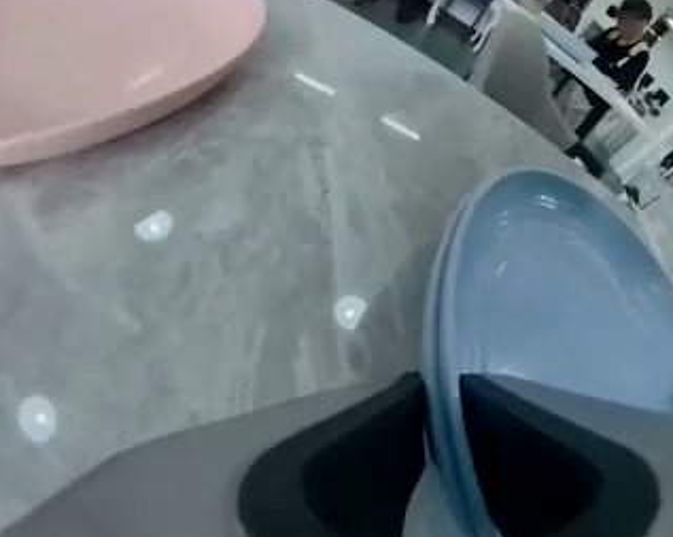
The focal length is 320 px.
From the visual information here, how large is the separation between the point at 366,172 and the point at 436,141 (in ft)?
0.263

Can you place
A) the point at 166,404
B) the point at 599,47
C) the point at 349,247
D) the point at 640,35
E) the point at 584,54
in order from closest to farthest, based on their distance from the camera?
the point at 166,404, the point at 349,247, the point at 584,54, the point at 640,35, the point at 599,47

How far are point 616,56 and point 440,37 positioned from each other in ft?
5.328

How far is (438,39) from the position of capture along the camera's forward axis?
7.368ft

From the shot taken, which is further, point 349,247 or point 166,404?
point 349,247

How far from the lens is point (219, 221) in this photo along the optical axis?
0.148 meters

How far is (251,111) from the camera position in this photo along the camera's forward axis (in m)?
0.183

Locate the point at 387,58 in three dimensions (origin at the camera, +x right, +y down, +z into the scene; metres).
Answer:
(0.039, -0.200, 0.266)

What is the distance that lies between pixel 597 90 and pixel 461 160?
0.839m

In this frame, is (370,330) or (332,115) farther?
(332,115)

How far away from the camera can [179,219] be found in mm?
143

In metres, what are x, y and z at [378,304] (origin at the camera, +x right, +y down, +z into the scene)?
(0.019, 0.017, 0.152)

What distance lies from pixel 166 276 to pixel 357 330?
0.082 meters

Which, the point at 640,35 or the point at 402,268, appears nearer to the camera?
the point at 402,268

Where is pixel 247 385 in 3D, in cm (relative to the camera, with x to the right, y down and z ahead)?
(-3.4, 4.3, 12.4)

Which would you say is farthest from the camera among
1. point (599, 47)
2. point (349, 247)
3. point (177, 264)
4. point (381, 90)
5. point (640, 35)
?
point (599, 47)

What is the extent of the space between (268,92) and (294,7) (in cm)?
15.2

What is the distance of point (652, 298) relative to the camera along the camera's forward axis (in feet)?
0.467

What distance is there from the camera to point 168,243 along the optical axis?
0.451ft

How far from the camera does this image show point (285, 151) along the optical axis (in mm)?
177

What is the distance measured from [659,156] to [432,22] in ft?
8.528

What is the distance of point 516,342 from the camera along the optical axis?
13.1 centimetres

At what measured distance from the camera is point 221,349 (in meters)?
0.127
